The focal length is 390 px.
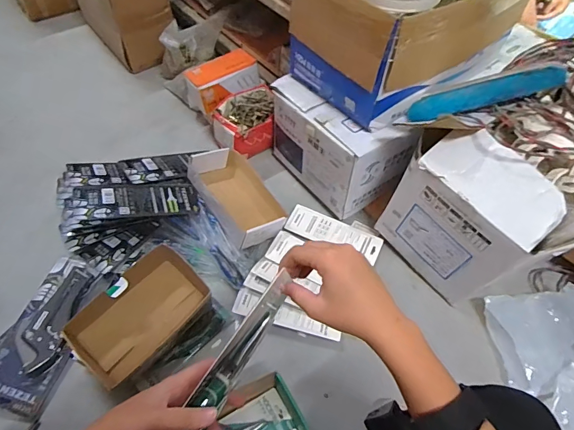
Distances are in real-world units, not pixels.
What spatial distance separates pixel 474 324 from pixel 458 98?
17.98 inches

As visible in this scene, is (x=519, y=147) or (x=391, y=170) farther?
(x=391, y=170)

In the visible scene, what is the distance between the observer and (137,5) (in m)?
1.153

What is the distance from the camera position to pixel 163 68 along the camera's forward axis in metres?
1.282

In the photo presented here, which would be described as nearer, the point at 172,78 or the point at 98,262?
the point at 98,262

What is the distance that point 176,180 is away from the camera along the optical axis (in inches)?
37.29

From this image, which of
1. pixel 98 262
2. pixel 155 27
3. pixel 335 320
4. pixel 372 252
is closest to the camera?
pixel 335 320

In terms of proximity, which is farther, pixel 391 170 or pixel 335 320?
pixel 391 170

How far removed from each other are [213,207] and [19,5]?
1.228m

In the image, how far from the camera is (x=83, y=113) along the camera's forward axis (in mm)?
1150

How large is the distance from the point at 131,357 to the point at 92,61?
0.982 metres

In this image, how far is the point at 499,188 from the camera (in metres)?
0.682

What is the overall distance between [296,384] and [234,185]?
0.484 metres

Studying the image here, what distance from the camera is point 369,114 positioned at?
784mm

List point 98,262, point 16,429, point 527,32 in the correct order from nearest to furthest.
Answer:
point 16,429 < point 98,262 < point 527,32

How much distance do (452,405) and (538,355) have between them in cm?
64.0

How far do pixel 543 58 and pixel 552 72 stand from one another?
217 mm

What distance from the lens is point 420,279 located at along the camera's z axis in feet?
2.895

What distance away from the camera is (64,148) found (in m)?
1.105

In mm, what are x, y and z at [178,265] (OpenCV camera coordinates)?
(-219, 102, 773)

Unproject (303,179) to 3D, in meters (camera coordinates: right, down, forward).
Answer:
(0.042, -0.090, 1.001)

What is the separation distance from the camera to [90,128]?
1.133 meters

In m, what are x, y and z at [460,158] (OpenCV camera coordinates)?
(0.306, -0.100, 0.707)
